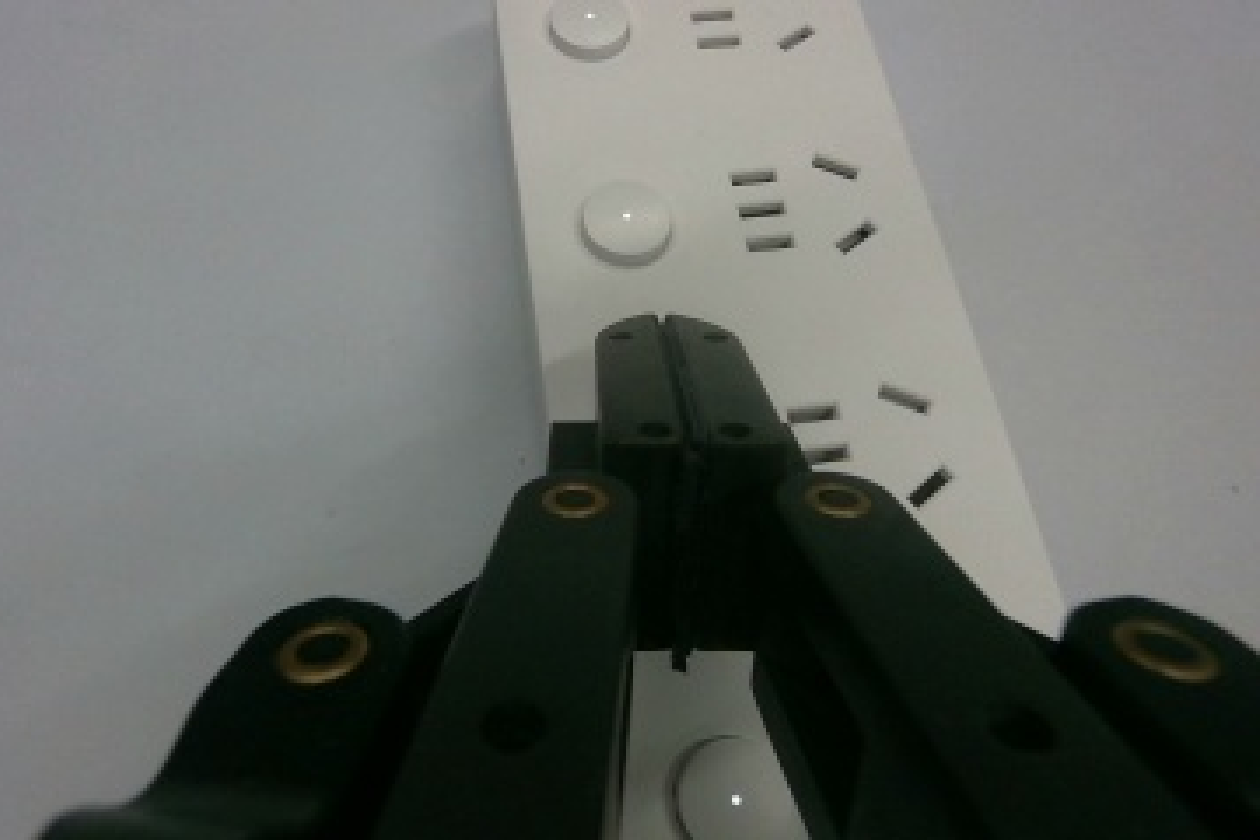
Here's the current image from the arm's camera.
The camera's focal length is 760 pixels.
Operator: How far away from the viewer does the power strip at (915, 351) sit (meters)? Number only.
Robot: 0.118
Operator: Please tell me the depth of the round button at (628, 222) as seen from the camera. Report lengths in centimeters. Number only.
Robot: 12.2
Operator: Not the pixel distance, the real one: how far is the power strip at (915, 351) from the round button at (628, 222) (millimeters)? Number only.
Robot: 50
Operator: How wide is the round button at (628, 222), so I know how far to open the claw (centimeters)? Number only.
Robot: 1.4
